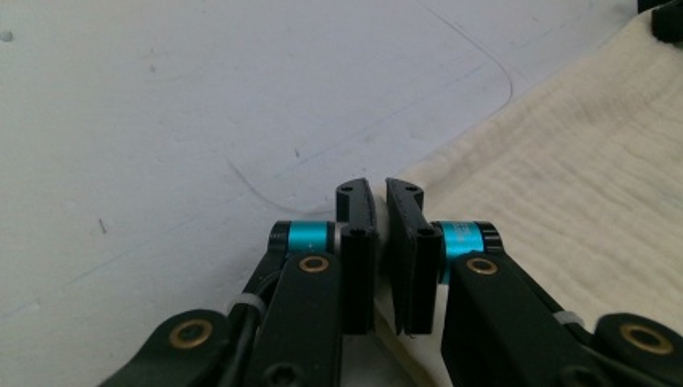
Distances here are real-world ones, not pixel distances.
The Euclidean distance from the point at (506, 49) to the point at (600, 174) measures 8.6 centimeters.
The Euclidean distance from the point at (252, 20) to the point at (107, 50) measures 6.6 centimeters.
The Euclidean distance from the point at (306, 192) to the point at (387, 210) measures 3.7 centimeters.
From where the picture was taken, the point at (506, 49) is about 19.3 centimeters away.
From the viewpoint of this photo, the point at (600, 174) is 15.1 centimeters away.
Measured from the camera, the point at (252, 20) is 17.2 centimeters away.
